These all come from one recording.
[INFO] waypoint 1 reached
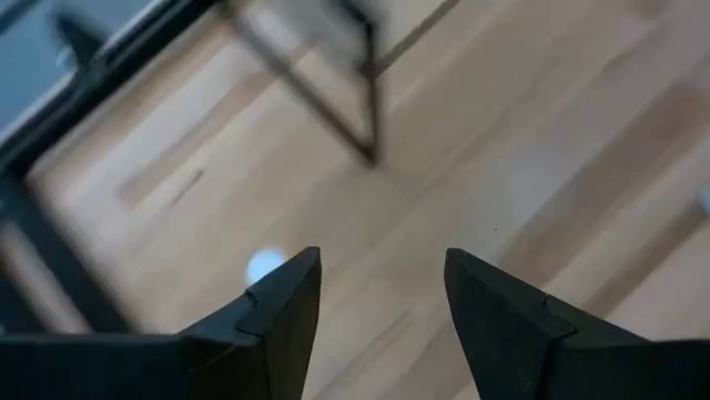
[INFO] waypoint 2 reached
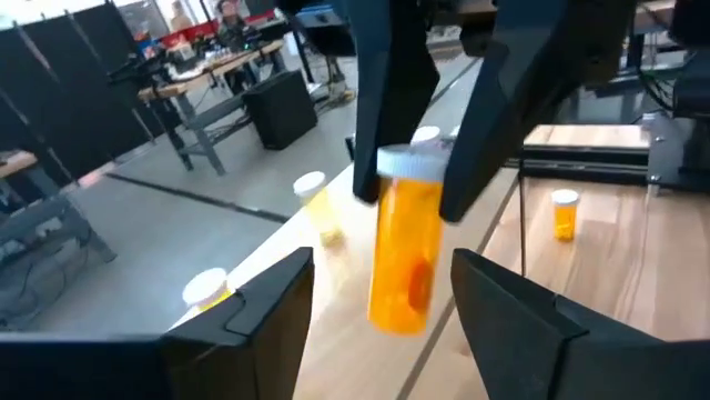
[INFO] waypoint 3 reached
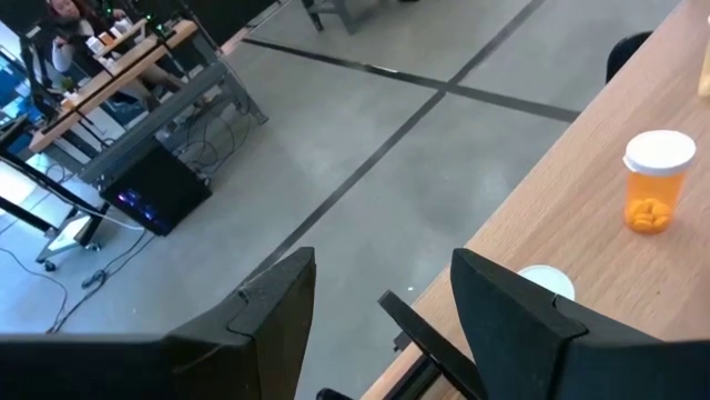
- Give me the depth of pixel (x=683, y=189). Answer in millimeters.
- 216mm.
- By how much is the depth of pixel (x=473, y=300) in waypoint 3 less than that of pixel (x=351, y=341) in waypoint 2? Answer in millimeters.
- 136mm.
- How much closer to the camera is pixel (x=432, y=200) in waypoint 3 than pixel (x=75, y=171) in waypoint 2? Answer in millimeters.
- 2242mm.
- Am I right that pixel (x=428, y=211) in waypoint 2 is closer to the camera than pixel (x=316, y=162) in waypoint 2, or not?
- Yes.
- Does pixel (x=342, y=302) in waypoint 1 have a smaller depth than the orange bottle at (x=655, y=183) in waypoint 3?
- No.
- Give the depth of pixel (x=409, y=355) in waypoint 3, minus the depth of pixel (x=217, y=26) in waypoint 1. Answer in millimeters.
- 50mm.
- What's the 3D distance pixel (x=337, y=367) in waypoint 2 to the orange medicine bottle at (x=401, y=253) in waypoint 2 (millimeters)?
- 150mm.
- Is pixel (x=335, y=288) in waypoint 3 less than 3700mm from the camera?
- Yes.
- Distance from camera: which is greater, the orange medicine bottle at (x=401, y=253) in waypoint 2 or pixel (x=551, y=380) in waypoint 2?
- The orange medicine bottle at (x=401, y=253) in waypoint 2.
